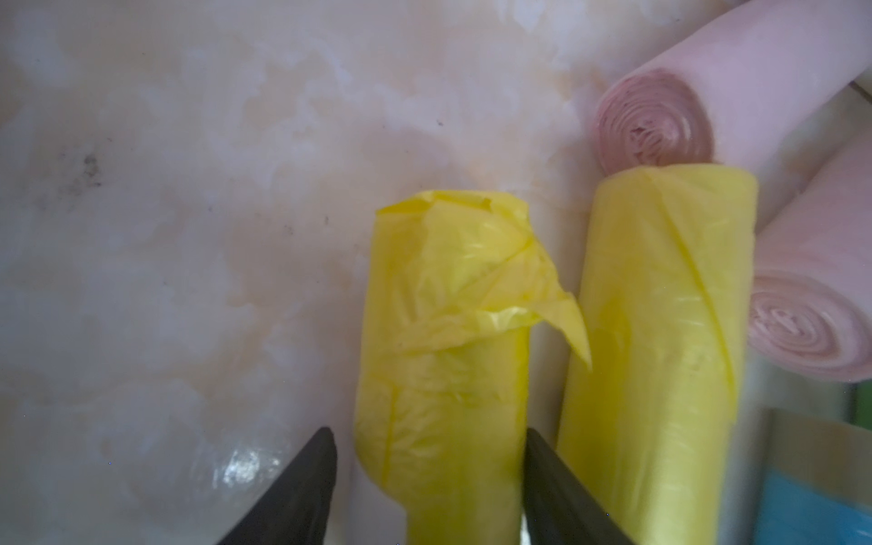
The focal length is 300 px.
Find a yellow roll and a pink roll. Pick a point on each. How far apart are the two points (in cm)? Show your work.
Yellow roll: pixel (649, 409), depth: about 8.3 cm
Pink roll: pixel (715, 101), depth: about 9.0 cm
Gap in the image plane: about 8.6 cm
Depth gap = 9.0 - 8.3 = 0.7 cm
Straight-line distance = sqrt(gap in the image plane^2 + depth gap^2) = sqrt(8.6^2 + 0.7^2) = 8.6 cm
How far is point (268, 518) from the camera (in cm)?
6.1
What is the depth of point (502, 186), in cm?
12.5
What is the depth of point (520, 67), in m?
0.130
